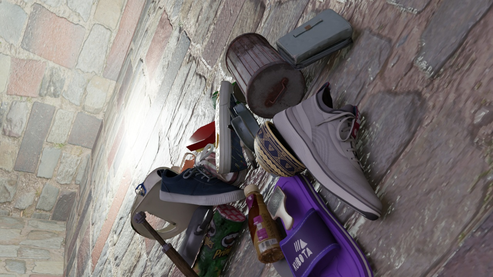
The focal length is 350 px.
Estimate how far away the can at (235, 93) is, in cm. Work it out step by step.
Edge pixels: (211, 98), (242, 92)
Real span: about 8.7 cm
Span in the image = sqrt((242 - 211)^2 + (98 - 92)^2) = 32 px
Distance from the camera = focal length * real span / span in the image = 350 * 8.7 / 32 = 95.2 cm
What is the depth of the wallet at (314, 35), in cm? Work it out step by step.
Edge pixels: (285, 60), (348, 21)
Real span: about 14.2 cm
Span in the image = sqrt((348 - 285)^2 + (60 - 21)^2) = 74 px
Distance from the camera = focal length * real span / span in the image = 350 * 14.2 / 74 = 67.2 cm
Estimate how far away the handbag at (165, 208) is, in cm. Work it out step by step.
Edge pixels: (149, 238), (196, 204)
Real span: about 16.4 cm
Span in the image = sqrt((196 - 149)^2 + (238 - 204)^2) = 58 px
Distance from the camera = focal length * real span / span in the image = 350 * 16.4 / 58 = 99.0 cm
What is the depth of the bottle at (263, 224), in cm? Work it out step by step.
Edge pixels: (249, 184), (273, 262)
Real span: about 16.5 cm
Span in the image = sqrt((273 - 249)^2 + (262 - 184)^2) = 82 px
Distance from the camera = focal length * real span / span in the image = 350 * 16.5 / 82 = 70.4 cm
